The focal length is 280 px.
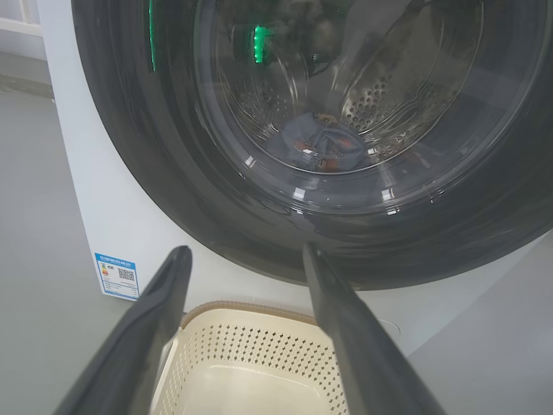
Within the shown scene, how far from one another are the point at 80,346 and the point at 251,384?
279 mm

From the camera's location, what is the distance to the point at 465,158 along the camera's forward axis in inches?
11.29

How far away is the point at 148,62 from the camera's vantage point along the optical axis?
0.230 meters

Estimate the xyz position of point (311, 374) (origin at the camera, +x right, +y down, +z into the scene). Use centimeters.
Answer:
(5.7, 27.3, 46.0)

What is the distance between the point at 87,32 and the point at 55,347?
46.5 centimetres

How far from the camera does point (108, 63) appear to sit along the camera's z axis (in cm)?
20.6

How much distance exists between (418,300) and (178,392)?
1.196 feet

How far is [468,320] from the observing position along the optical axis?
660 millimetres

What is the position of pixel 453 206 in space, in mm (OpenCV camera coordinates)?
(178, -1, 291)

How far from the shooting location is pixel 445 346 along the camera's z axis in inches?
23.10

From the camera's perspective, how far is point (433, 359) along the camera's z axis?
21.87 inches

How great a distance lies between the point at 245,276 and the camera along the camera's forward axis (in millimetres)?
406

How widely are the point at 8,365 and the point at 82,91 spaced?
1.374 ft

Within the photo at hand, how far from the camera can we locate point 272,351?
44.0 cm

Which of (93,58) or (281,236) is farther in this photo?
(281,236)

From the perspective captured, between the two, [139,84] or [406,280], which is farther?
[406,280]

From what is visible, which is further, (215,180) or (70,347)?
(70,347)

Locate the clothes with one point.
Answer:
[322,146]
